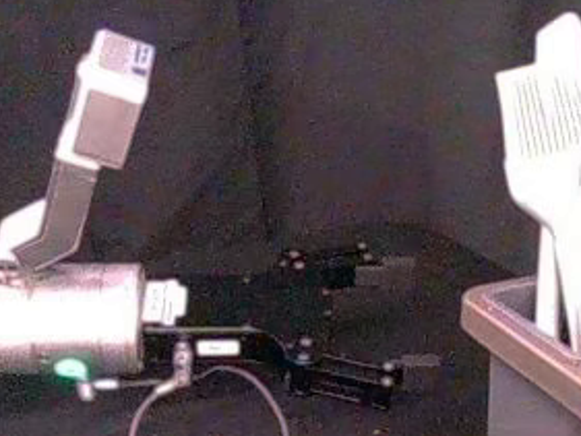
Q: At what distance from the camera does the spot at pixel <21, 346> appear? Use a full sentence.
A: The distance between the lens and the spot at pixel <21, 346> is 15.4 inches.
Q: What's the depth to the spot at pixel <424, 13>? Use a full sentence.
A: The spot at pixel <424, 13> lies at roughly 33.3 inches from the camera.
Q: How far is the spot at pixel <575, 166> located from the spot at pixel <187, 263>? Use a full sentence.
A: The spot at pixel <187, 263> lies at a distance from the spot at pixel <575, 166> of about 23.5 inches.
Q: From the camera, how far is the spot at pixel <575, 166>? Use a full sentence.
A: Relative to the camera, the spot at pixel <575, 166> sits at a depth of 10.9 inches.
Q: depth from camera for the spot at pixel <9, 350>
Use a full sentence.
A: The scene depth at the spot at pixel <9, 350> is 15.5 inches.
Q: In this image, which is closer: the spot at pixel <187, 263> or the spot at pixel <276, 428>? Use a full sentence.
A: In this photo, of the spot at pixel <187, 263> and the spot at pixel <276, 428>, the one closer to the camera is the spot at pixel <276, 428>.
